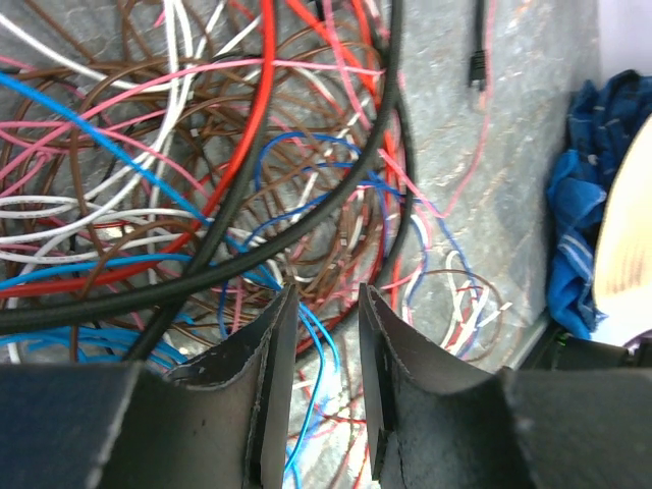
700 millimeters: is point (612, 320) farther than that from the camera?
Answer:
no
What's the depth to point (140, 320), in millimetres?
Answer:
130 millimeters
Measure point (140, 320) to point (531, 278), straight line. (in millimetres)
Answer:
349 millimeters
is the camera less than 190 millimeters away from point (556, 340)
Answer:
no
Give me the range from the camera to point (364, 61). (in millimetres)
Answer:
194 millimeters
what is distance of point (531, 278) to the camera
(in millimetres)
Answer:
373 millimeters
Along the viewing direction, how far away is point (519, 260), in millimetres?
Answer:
352 millimeters
